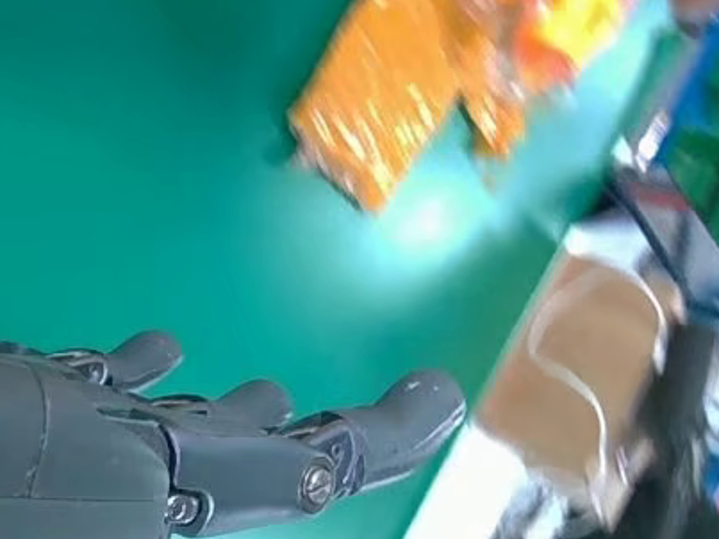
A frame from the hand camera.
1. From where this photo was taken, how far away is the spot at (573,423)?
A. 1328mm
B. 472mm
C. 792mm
C
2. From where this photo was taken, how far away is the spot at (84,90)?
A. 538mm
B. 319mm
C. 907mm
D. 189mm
B
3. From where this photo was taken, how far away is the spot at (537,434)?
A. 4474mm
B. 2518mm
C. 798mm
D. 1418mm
C
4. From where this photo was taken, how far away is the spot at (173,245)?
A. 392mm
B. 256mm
A
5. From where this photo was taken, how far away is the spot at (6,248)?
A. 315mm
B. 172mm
A
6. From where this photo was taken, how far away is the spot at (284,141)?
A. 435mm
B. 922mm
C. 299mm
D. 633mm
A
